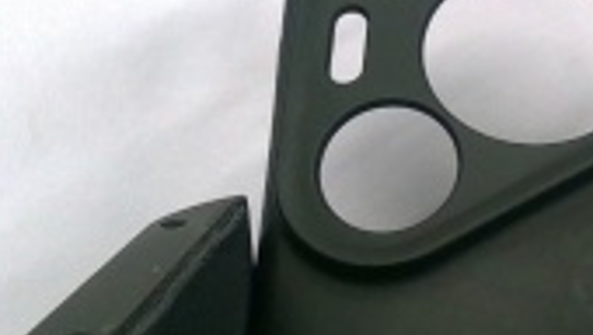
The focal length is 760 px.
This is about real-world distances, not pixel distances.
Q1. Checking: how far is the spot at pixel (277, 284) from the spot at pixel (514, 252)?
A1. 1 in

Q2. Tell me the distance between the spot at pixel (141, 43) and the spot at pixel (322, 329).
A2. 4 in

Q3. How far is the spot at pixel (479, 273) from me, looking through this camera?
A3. 3 in

